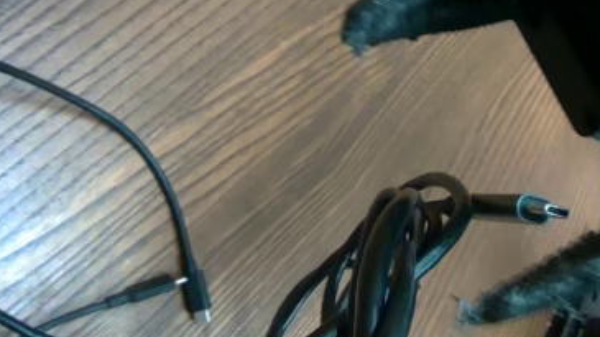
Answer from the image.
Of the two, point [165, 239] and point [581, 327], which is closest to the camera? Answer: point [165, 239]
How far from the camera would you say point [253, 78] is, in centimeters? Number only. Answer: 36.5
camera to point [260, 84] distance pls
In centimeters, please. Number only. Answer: 36.7
